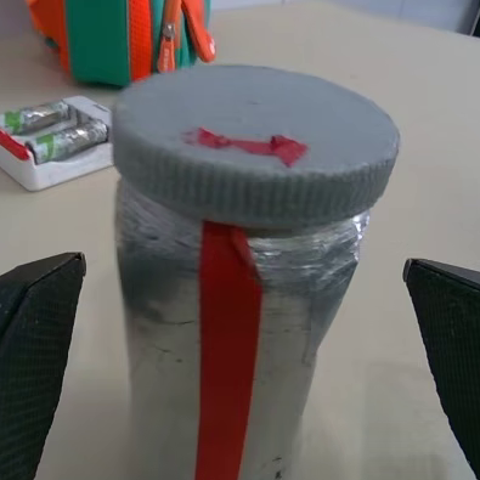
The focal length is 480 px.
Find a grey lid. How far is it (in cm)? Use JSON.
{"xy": [226, 185], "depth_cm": 6.2}
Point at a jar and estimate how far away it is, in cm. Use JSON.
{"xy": [255, 168], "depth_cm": 6.1}
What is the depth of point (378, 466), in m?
0.129
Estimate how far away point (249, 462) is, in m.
0.096
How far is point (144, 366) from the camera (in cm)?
8.7
